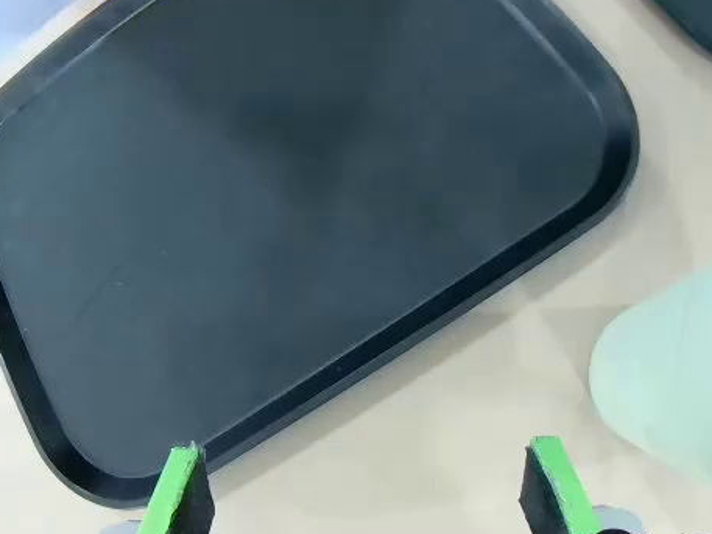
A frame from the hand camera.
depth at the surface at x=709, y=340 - 11 centimetres
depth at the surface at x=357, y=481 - 24 centimetres
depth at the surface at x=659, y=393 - 14 centimetres
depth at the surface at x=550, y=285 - 25 centimetres
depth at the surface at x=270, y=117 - 28 centimetres
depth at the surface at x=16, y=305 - 28 centimetres
